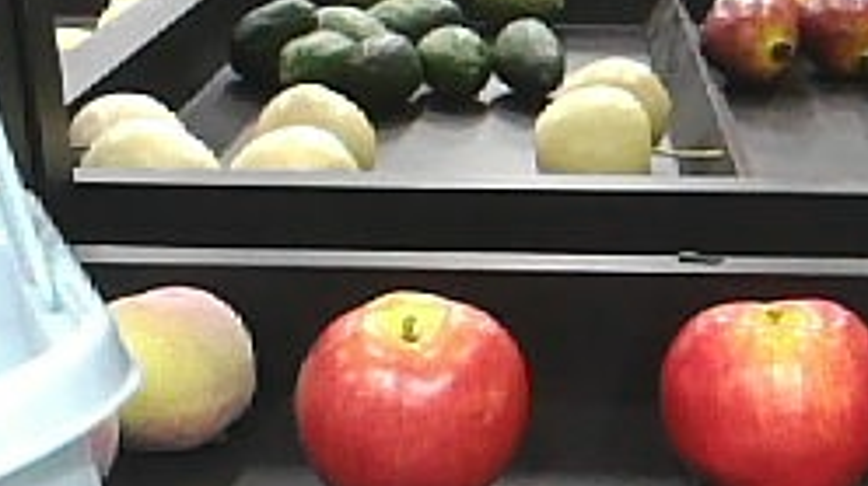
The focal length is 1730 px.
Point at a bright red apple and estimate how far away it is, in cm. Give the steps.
Location: (750, 29)
Opposite edges: (701, 33), (796, 33)
Size in pixels = 796 - 701 = 95 px
True size ≈ 7.5 cm
Distance from the camera = focal length * true size / size in pixels = 1730 * 7.5 / 95 = 136.6 cm
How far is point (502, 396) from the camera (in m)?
0.716
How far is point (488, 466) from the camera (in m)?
0.722
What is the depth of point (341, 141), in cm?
105.6
